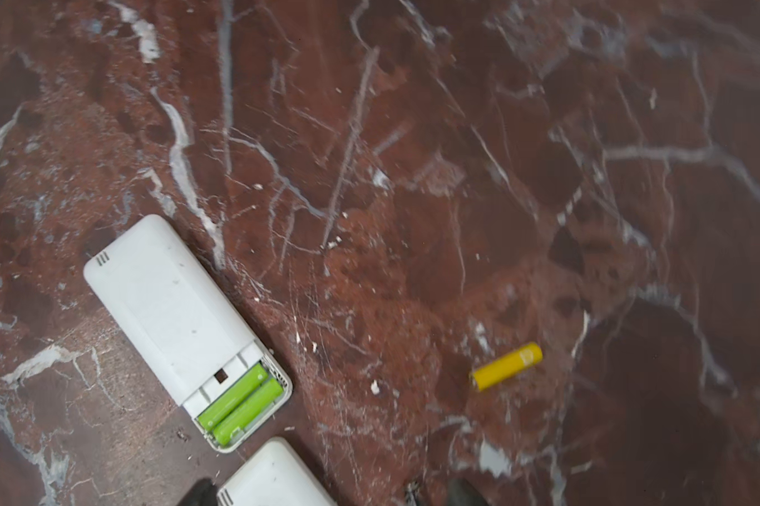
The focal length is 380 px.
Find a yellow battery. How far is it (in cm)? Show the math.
Position in the image: (521, 358)
Endpoints: (473, 383), (541, 349)
Span in the image = √((541 - 473)² + (383 - 349)²) = 76 px
Physical span ≈ 4.5 cm
Depth = focal length · physical span / span in the image = 380 · 4.5 / 76 = 22.5 cm
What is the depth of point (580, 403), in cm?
22.6
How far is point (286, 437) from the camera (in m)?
0.218
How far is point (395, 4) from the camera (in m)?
0.270
